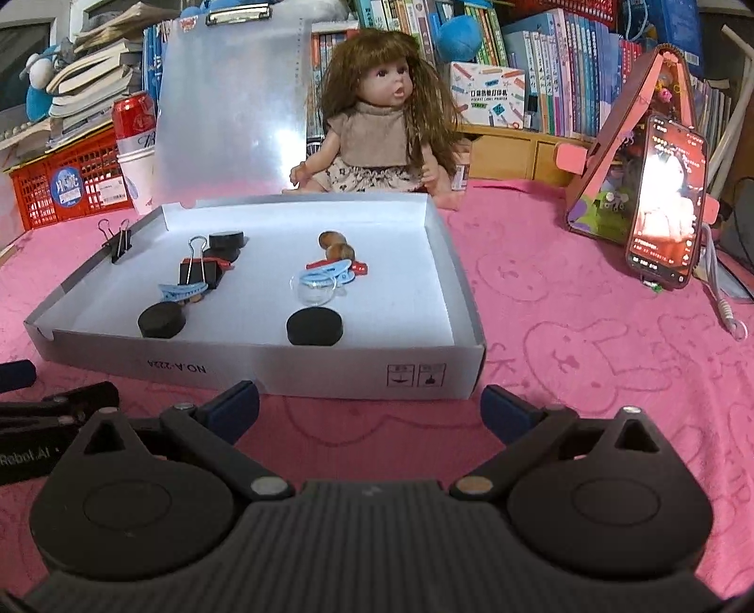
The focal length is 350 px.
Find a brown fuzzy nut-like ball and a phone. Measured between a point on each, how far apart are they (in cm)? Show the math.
Brown fuzzy nut-like ball: pixel (336, 252), depth ≈ 26.6 cm
Phone: pixel (663, 237), depth ≈ 24.4 cm
Difference across the image ≈ 30.5 cm
Depth difference = 26.6 − 24.4 = 2.2 cm
Distance = √(difference across the image² + depth difference²) = √(30.5² + 2.2²) = 30.6 cm
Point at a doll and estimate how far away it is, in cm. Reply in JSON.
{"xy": [389, 111], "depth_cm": 37.9}
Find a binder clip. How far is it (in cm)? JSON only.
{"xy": [116, 243], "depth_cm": 26.2}
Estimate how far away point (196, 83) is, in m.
0.382
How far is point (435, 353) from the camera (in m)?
0.148
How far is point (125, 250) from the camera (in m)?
0.277
